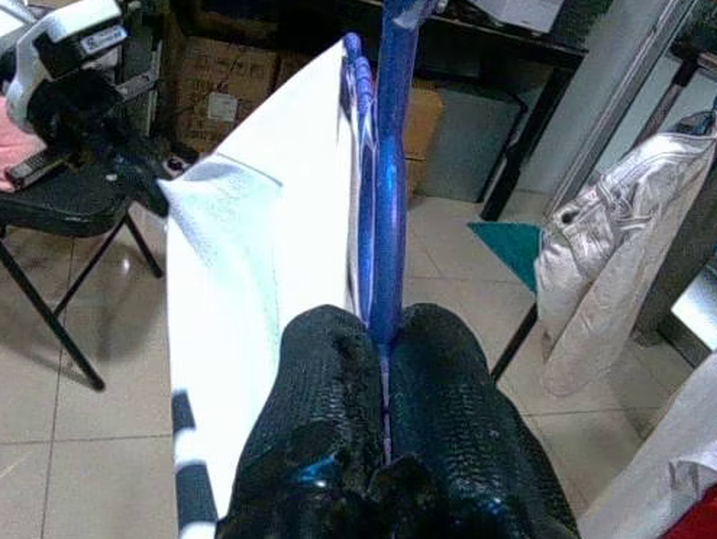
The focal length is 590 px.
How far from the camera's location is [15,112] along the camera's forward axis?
354 millimetres

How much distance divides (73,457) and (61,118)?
845 mm

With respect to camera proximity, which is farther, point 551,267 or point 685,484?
point 551,267

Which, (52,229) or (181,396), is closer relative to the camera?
(181,396)

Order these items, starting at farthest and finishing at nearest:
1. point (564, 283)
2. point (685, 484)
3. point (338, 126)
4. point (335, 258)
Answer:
point (564, 283) → point (685, 484) → point (338, 126) → point (335, 258)

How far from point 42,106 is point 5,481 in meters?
0.853

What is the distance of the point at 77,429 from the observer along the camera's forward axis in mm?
1044

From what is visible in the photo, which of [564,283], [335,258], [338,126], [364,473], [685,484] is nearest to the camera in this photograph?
[364,473]

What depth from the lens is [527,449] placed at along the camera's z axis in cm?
6.7

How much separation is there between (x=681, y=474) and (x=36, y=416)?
1.039m

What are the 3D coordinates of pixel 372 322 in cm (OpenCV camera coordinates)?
(0.2, 0.8, 9.0)

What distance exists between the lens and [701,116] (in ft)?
2.630

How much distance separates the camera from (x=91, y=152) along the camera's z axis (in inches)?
14.44

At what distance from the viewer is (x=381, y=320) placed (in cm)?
9.0

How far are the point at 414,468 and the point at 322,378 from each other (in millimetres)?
16

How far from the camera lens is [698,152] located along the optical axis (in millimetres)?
743

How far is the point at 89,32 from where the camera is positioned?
0.315 m

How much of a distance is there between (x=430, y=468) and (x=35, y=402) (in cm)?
120.7

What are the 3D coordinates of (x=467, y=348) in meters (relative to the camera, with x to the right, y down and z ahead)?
(0.015, 0.011, 0.082)

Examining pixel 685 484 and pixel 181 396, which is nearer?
pixel 181 396

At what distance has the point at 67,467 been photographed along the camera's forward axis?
98.4 centimetres

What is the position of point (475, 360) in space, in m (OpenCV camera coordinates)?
(0.016, 0.012, 0.080)

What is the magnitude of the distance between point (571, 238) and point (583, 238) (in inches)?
0.68
